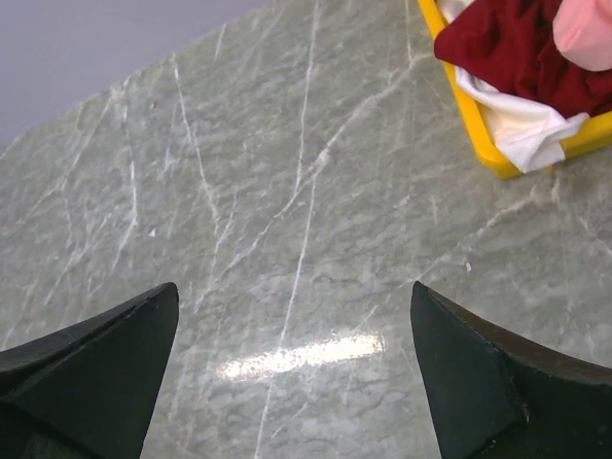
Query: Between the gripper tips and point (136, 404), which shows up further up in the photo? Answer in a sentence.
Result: In the photo, the gripper tips appear further up.
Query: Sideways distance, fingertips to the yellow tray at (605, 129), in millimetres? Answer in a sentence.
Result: For the fingers to line up with the yellow tray at (605, 129), the hand should shift 205 mm to the right.
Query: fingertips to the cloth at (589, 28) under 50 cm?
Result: yes
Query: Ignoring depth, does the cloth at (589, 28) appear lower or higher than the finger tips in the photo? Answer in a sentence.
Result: In the photo, the cloth at (589, 28) appears higher than the finger tips.
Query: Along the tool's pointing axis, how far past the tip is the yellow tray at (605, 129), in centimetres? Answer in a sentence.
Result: Projected onto the approach axis, the distance from the fingertips to the yellow tray at (605, 129) comes to 15.2 cm.
